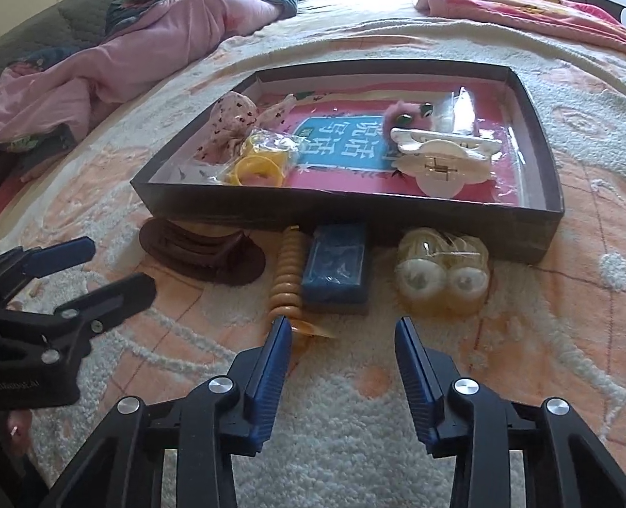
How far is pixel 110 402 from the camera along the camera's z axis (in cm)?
14.1

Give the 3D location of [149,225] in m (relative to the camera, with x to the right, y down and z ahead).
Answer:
(-0.131, -0.022, 0.229)

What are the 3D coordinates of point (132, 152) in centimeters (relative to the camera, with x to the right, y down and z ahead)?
(-27.7, -14.9, 40.7)

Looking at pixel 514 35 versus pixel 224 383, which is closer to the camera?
pixel 224 383

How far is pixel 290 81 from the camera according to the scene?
0.345 metres

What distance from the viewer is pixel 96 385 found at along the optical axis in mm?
150

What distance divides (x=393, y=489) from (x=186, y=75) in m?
0.793

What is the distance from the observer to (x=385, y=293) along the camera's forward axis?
0.519 feet

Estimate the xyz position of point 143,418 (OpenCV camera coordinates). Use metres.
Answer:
(-0.045, 0.042, 0.065)

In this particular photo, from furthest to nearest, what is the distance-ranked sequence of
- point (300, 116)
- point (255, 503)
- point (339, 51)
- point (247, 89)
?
point (339, 51), point (247, 89), point (300, 116), point (255, 503)

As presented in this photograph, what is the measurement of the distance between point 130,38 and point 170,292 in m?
0.830

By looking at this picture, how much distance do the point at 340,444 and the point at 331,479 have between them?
1.6cm

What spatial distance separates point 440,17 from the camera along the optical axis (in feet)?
1.624

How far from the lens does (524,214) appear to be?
4.78 inches

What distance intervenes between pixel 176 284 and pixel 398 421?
0.152 metres

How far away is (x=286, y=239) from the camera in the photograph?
0.181m

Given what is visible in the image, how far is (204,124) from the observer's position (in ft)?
0.970

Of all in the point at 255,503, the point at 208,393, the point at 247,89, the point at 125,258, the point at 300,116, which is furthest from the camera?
the point at 247,89

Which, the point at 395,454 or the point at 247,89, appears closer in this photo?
the point at 395,454

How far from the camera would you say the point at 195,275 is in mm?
193

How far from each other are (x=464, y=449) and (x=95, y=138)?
0.770 m

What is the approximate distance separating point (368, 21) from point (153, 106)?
1.608 feet
